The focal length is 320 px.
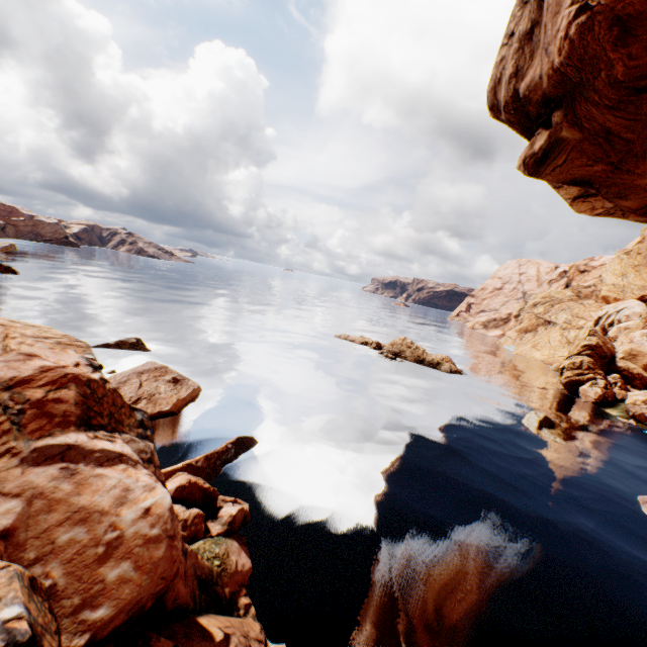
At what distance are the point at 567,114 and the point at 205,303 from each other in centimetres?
4865

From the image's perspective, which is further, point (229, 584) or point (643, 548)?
point (643, 548)

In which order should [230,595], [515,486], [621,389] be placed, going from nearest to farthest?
1. [230,595]
2. [515,486]
3. [621,389]

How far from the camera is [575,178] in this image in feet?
64.3

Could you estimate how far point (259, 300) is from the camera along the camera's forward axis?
69.6 m

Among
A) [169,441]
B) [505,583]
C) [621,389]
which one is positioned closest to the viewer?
[505,583]

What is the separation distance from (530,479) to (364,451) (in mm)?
9251

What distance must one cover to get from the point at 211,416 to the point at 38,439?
13.7m

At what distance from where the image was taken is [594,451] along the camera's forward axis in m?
23.4

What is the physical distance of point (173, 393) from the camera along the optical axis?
16.2 metres

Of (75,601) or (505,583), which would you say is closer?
(75,601)

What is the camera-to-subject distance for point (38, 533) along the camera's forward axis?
13.2 ft

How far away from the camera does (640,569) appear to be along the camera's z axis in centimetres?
1253

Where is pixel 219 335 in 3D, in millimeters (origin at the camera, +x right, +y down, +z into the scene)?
(-11171, 1253, 34875)

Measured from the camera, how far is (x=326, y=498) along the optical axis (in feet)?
42.9

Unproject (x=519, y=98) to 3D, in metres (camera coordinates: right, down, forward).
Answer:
(12.31, -14.16, 20.36)

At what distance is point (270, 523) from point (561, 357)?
65.4 m

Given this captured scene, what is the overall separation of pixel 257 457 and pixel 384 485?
595 cm

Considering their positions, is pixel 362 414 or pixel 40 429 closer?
pixel 40 429

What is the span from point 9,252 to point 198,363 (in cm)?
7345

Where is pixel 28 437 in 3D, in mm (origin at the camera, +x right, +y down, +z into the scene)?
(-4252, 1641, 4668)

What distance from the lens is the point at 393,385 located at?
96.5ft

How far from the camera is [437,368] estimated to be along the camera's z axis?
3856 centimetres
